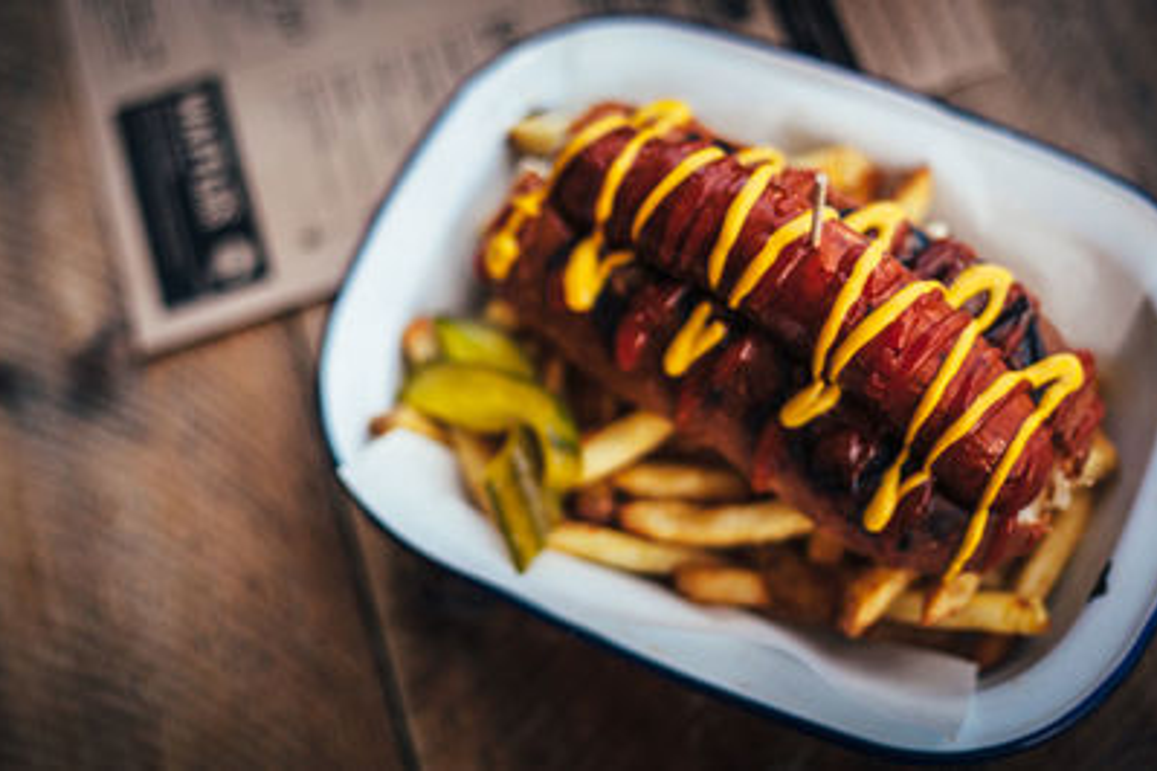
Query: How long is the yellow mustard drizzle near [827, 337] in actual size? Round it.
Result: About 13 centimetres.
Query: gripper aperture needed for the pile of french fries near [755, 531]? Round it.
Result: About 12 centimetres.
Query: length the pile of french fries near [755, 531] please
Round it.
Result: About 17 centimetres.
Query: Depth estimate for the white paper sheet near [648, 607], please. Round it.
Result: About 28 centimetres.
